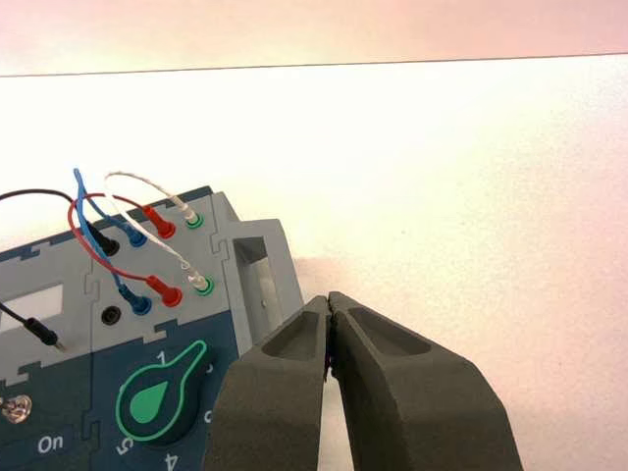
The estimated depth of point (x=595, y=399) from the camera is 29.3 cm.
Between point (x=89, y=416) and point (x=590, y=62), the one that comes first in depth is point (x=89, y=416).
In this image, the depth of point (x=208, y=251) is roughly 30.0 cm.
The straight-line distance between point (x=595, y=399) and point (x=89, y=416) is 33.6 cm.
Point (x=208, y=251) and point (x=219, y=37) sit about 32.1 cm from each other.
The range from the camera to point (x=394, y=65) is 48.9 cm.
